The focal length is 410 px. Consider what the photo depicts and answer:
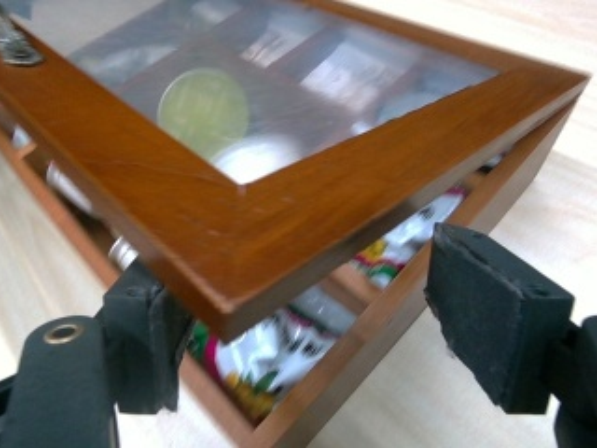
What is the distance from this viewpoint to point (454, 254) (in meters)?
0.09

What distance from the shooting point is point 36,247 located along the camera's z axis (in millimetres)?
229

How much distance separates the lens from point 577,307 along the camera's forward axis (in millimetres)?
177

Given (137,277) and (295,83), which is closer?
(137,277)

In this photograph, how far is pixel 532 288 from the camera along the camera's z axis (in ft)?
0.23

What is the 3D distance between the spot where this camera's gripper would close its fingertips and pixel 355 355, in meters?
0.04

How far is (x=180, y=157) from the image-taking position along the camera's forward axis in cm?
8.5

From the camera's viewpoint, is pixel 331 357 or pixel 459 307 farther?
pixel 331 357

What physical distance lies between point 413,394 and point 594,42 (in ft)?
0.88

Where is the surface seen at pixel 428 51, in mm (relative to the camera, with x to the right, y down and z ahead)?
(66, -88, 209)

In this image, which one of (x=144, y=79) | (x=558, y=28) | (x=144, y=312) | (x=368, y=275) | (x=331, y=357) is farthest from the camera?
(x=558, y=28)

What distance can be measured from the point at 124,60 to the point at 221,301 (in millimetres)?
227

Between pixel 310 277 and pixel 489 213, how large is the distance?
0.12 m

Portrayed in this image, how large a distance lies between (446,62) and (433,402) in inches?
6.20

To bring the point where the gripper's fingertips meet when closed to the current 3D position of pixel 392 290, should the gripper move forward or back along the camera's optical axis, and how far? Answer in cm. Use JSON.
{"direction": "forward", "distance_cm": 2.0}

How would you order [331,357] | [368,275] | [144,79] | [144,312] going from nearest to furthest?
[144,312], [331,357], [368,275], [144,79]

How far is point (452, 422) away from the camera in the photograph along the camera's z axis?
156 millimetres

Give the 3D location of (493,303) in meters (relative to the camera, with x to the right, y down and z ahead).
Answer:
(0.035, 0.014, 0.075)

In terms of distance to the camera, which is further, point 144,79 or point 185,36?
point 185,36

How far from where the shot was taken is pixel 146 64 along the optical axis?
9.37 inches

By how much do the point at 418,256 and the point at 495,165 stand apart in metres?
0.06

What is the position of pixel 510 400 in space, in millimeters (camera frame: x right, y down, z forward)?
(37, 31, 73)

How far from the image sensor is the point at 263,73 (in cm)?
22.0

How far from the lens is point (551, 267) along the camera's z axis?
0.618 ft

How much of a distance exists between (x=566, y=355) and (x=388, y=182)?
43 mm

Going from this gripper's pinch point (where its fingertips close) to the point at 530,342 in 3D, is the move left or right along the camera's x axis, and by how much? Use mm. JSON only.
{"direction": "right", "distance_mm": 36}

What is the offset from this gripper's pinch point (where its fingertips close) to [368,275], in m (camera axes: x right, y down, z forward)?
(0.022, 0.012, 0.037)
